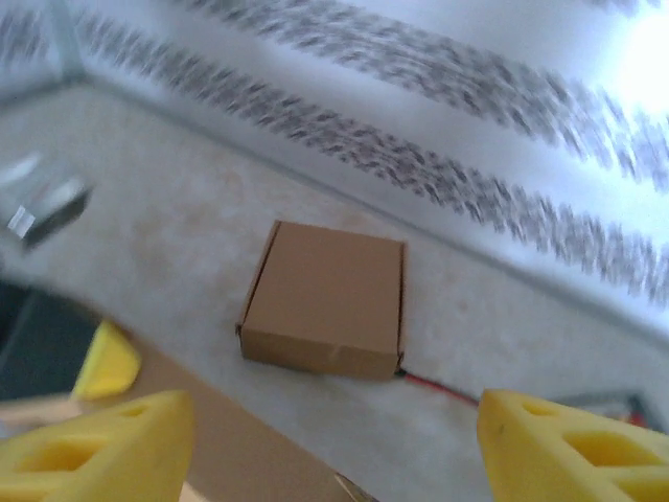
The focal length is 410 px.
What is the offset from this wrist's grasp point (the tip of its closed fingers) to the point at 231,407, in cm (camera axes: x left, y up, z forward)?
(5.5, -4.5, 12.4)

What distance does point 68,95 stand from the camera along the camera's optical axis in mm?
708

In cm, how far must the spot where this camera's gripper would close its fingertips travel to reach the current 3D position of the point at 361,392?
32.6

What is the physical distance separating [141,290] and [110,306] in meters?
0.035

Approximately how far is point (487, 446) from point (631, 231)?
0.504 m

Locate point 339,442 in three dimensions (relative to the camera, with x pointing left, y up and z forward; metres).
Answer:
(-0.004, -0.168, 0.367)

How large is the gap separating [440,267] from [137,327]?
36.6cm

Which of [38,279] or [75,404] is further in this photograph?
[38,279]

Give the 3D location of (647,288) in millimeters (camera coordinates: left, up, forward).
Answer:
(-389, -41, 505)

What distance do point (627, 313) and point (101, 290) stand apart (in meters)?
0.645

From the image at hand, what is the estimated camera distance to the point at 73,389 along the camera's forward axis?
18.7 cm

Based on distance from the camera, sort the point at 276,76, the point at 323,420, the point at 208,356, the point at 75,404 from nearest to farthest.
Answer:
the point at 75,404, the point at 323,420, the point at 208,356, the point at 276,76

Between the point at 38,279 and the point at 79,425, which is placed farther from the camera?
the point at 38,279

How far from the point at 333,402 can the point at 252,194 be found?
323mm

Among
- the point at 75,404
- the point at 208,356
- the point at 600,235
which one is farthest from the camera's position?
the point at 600,235

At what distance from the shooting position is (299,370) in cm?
40.9

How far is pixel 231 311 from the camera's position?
1.467 ft

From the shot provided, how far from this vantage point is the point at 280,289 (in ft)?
1.354

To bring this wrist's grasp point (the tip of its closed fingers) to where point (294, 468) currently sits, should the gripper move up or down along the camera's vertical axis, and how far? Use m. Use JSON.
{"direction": "down", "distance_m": 0.070}

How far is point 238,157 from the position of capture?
0.649 meters

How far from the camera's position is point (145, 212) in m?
0.534

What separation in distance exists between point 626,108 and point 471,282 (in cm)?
24.8

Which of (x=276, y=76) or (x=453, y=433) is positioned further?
(x=276, y=76)

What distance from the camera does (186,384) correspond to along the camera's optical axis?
225 millimetres

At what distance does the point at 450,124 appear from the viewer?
1.660 feet

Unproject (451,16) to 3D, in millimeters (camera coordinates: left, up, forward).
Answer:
(-125, 256, 436)

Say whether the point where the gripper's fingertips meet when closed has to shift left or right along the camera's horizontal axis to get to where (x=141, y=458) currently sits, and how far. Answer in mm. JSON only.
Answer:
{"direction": "left", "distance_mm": 34}
